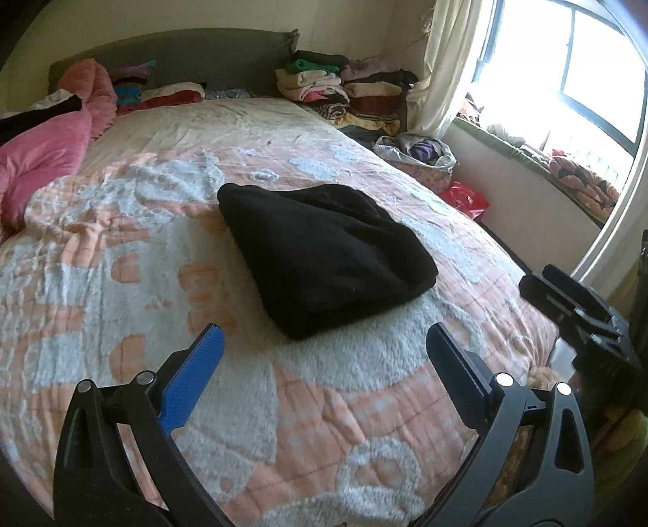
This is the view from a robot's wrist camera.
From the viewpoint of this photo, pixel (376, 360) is 22.2 cm away.
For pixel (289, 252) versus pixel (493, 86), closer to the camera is pixel (289, 252).
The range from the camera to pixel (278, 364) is 19.9 cm.
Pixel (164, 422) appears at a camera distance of 5.2 cm.
